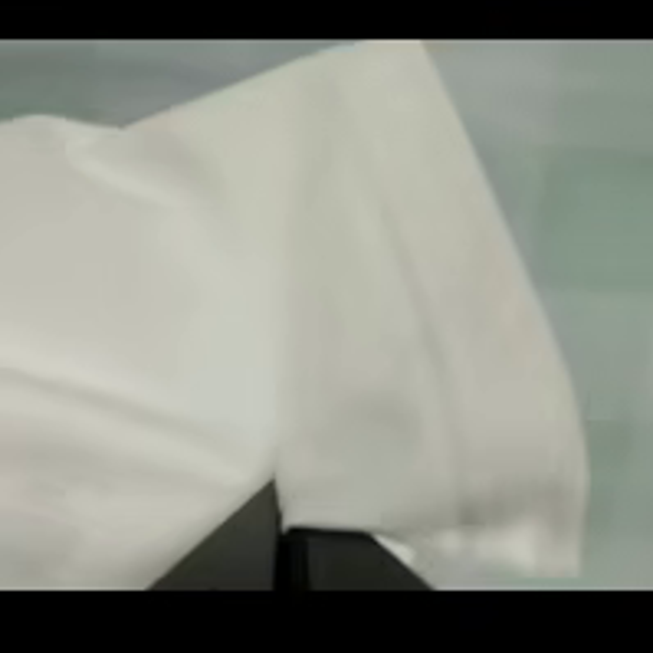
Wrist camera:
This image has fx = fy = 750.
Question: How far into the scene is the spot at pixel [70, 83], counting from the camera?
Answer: 20.2 cm

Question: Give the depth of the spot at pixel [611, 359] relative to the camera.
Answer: 24.0 cm

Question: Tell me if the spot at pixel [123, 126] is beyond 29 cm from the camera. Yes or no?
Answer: No

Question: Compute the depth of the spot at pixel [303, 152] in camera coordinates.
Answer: 21.4 cm

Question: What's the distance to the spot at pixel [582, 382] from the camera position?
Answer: 24.2 cm

